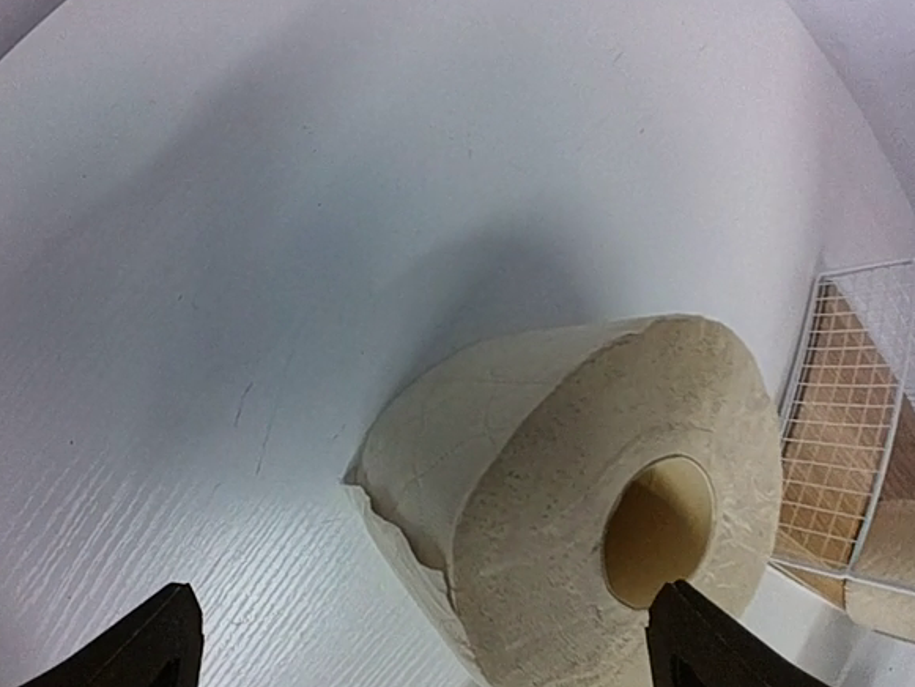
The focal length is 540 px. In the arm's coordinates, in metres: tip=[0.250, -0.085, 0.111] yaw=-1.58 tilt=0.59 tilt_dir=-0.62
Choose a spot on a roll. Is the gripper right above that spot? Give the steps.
Roll: pixel (600, 528)
Going straight down, the gripper lands at: (321, 491)
Error right in the picture ≈ 0.046 m
Error up in the picture ≈ 0.011 m (as if seen from straight overhead; perspective puts the point's pixel below the landing spot)
Picture right, in the arm's axes = (cos(yaw), sin(yaw)) = (cos(-1.58), sin(-1.58)) = (-0.009, -1.000)
Picture up, in the arm's axes = (-sin(yaw), cos(yaw)) = (1.000, -0.009)
Move = error right · picture right + error up · picture up = 0.046 · (-0.009, -1.000) + 0.011 · (1.000, -0.009) = (0.011, -0.046) m
Goal = tip + move = (0.250, -0.085) + (0.011, -0.046) = (0.261, -0.131) m
Length of the move = √(0.011² + (-0.046)²) = 0.047 m
Lined up (within 0.02 m)? 0.047 ≥ 0.02, so no
